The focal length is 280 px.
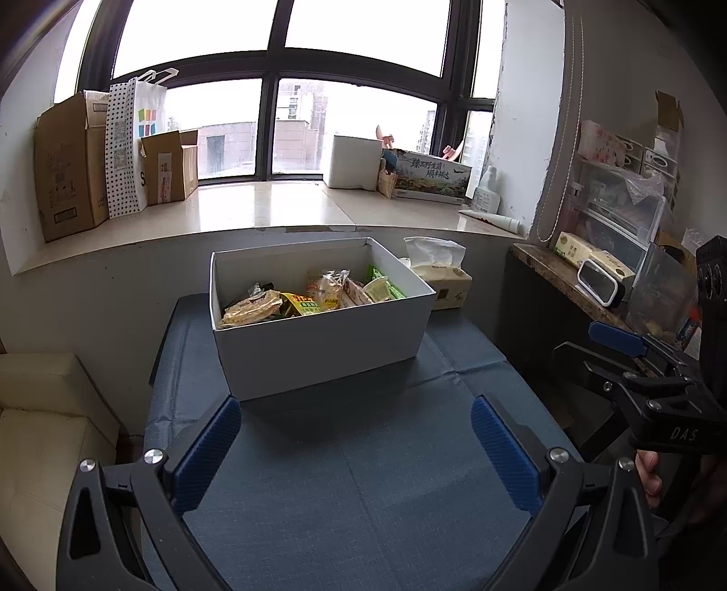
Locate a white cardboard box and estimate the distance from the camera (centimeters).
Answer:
[318, 346], 33.0 centimeters

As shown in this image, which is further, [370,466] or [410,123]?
[410,123]

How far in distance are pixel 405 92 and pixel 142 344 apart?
3.997 feet

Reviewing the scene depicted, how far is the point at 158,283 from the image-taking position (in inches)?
18.11

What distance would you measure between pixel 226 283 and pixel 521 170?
2.850 feet

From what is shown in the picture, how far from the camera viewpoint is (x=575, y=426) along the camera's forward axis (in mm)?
925

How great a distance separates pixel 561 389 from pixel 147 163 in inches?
72.67

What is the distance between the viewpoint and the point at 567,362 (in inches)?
4.69

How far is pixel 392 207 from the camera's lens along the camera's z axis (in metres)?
0.722

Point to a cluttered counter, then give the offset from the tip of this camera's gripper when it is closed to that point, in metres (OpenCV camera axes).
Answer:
(547,265), offset (0.489, -0.163, 0.465)

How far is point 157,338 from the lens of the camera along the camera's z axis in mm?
523

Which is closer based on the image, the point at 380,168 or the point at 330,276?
the point at 330,276

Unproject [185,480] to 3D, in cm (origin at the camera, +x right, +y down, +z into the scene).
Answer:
(-5.3, 5.0, 6.2)

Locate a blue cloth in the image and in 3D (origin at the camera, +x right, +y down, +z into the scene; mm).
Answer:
(364, 491), at (6, 190, 257)

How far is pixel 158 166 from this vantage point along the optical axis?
0.550 metres

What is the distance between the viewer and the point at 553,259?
25.63 inches

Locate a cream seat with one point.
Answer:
(41, 432)

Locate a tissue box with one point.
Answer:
[443, 284]

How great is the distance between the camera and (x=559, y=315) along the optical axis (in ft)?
3.452

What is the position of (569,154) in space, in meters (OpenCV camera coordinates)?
(0.615, -0.469, 0.538)

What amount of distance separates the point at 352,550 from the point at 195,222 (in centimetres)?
60.7

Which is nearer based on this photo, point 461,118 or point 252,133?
point 252,133
